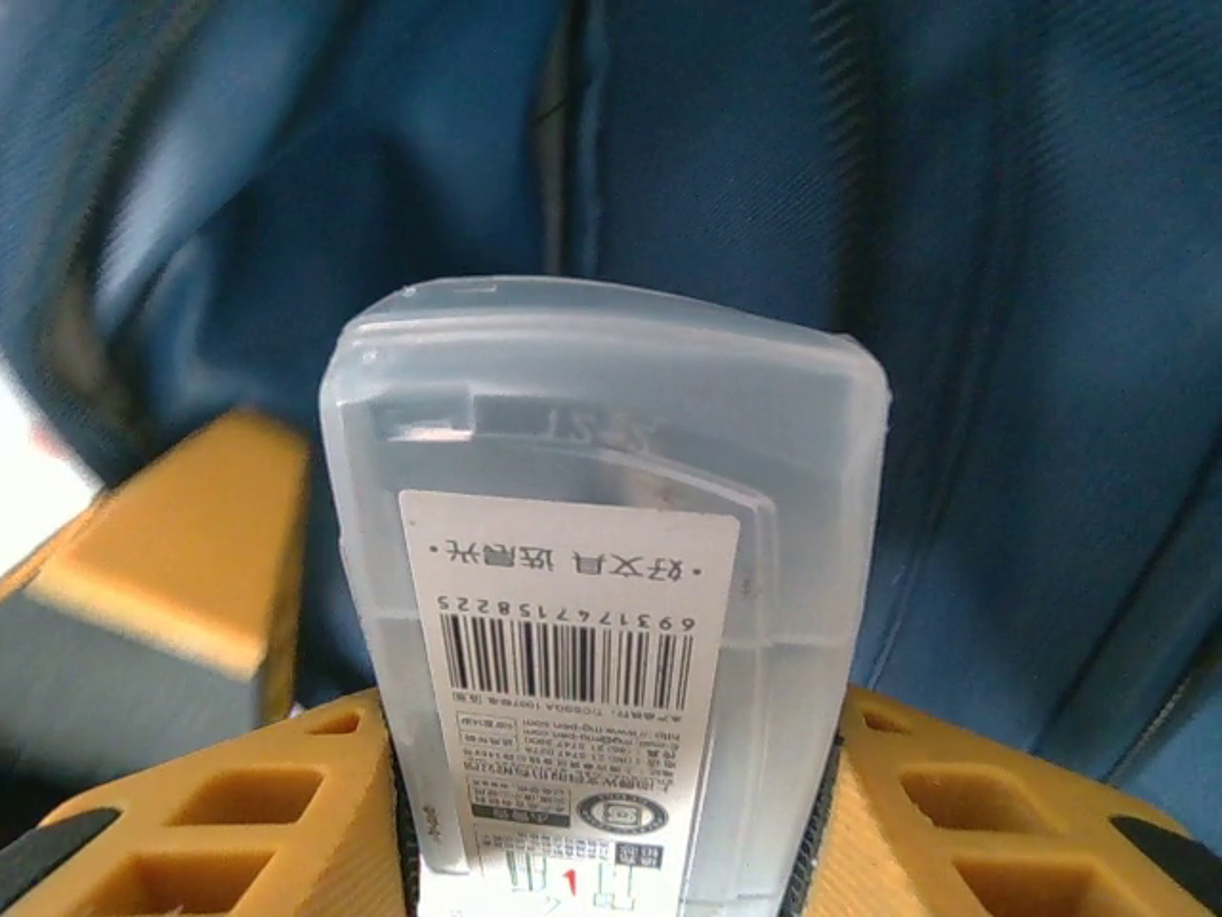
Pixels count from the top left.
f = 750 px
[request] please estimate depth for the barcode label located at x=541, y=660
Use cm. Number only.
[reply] 6.7
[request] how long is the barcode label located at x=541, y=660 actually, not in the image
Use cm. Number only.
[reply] 2.2
